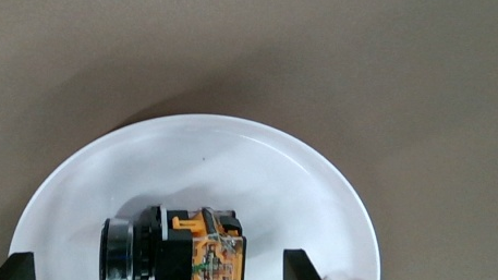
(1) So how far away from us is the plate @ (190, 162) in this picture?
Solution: about 20.8 cm
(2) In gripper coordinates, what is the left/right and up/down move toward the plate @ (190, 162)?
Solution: right by 1.3 cm, then up by 2.6 cm
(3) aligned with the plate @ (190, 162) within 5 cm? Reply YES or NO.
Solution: YES
